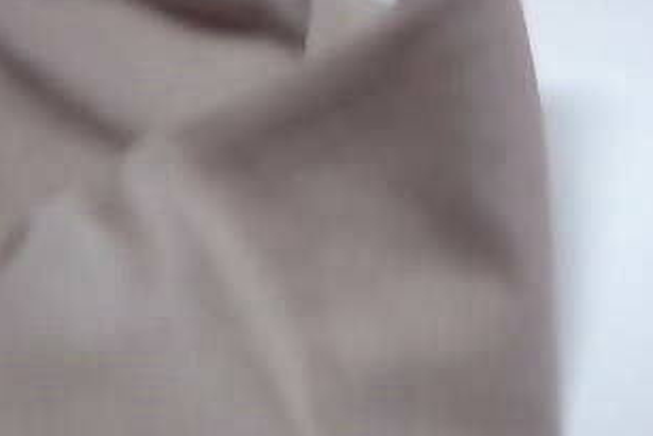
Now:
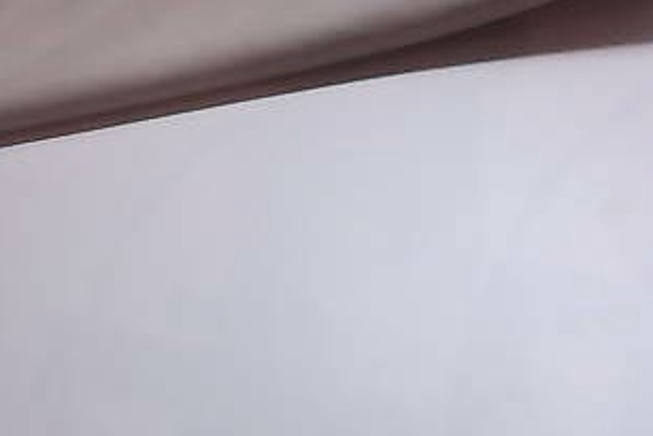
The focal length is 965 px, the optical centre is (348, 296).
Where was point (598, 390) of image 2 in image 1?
out of view
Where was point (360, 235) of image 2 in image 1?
out of view
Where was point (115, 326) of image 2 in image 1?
out of view
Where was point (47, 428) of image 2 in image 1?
out of view
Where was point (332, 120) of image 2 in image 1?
out of view
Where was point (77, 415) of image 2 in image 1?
out of view
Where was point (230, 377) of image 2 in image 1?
out of view
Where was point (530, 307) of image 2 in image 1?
out of view
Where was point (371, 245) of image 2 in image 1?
out of view
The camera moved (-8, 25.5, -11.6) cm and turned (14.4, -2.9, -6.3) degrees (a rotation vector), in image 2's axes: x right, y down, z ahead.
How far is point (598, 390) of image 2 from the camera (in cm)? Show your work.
In image 1: out of view, so can't triangulate
Depth by eye ≈ 21.3 cm
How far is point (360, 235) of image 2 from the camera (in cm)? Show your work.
In image 1: out of view, so can't triangulate
Depth by eye ≈ 26.4 cm
